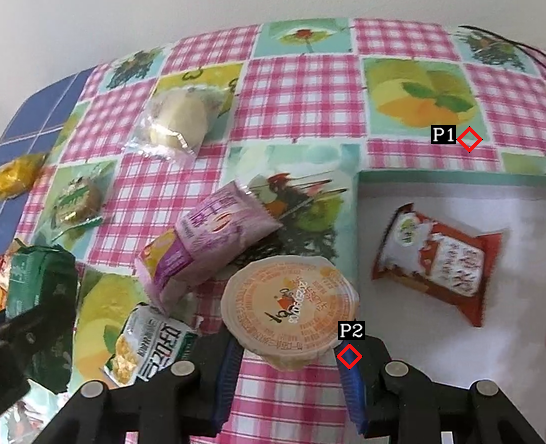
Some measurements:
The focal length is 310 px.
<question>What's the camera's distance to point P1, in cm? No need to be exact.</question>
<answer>23</answer>
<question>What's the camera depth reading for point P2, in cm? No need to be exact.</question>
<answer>8</answer>
